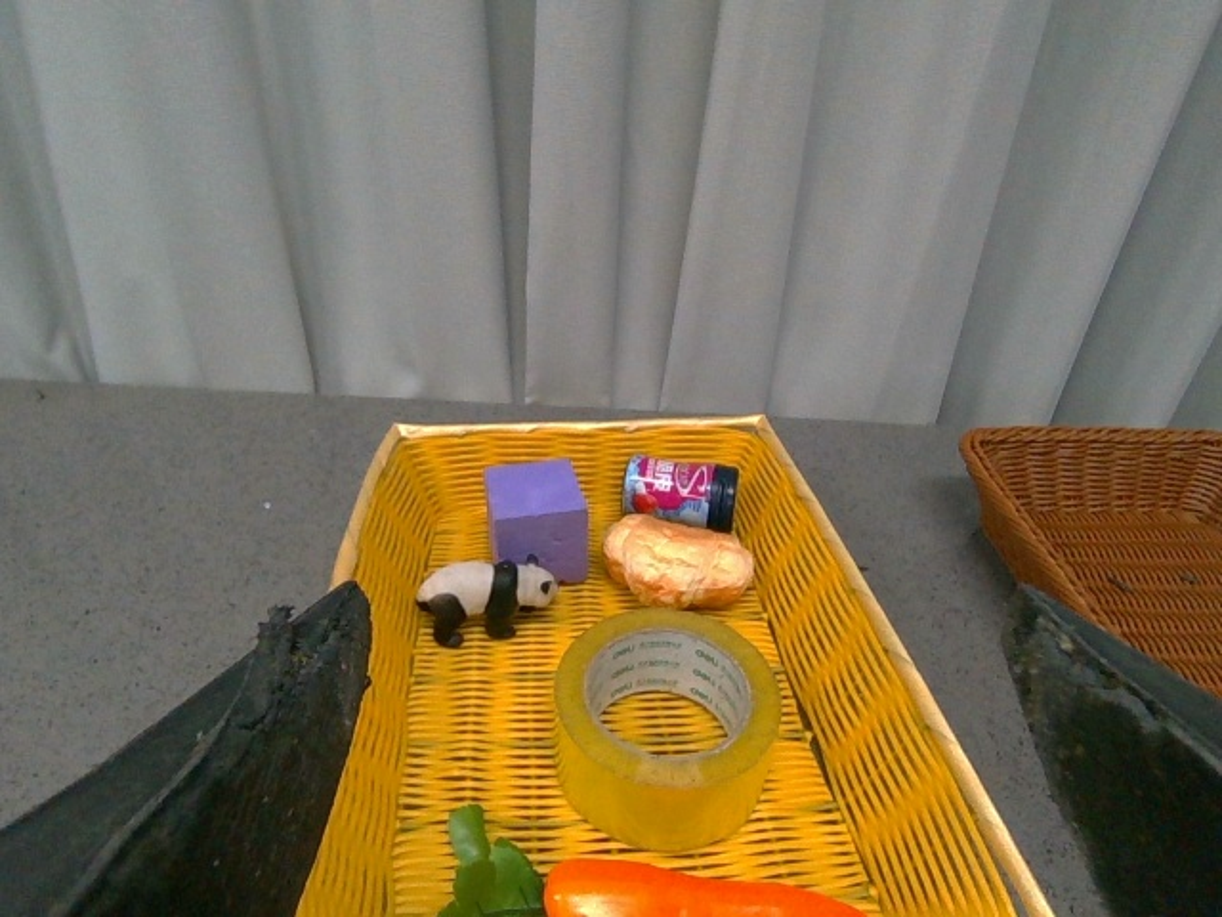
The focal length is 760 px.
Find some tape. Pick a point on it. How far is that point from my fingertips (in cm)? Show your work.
Where the fingertips would meet: pixel (686, 609), depth ≈ 10.2 cm
Tape: pixel (673, 803), depth ≈ 33.0 cm
Forward = object depth − fingertip depth = 33.0 − 10.2 = 22.8 cm
Right of the fingertips ≈ 1.7 cm
Down from the fingertips ≈ 12.6 cm
Straight-line distance = √(forward² + right² + down²) = √(22.8² + 1.7² + 12.6²) = 26.1 cm
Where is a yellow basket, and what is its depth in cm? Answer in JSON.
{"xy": [875, 816], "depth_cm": 35.4}
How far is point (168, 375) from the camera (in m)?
0.703
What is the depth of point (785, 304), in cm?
66.2
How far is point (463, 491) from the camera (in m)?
0.559
